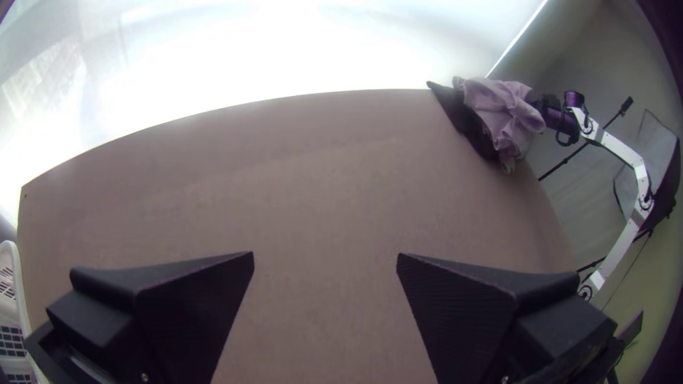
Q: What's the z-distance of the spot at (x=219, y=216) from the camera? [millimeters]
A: About 263 millimeters.
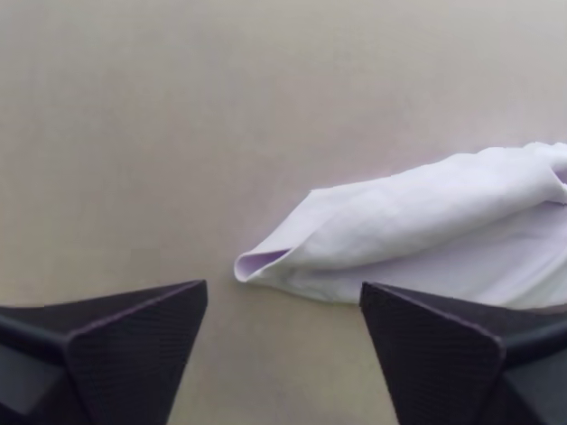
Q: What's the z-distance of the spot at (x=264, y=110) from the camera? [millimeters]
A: About 142 millimeters.
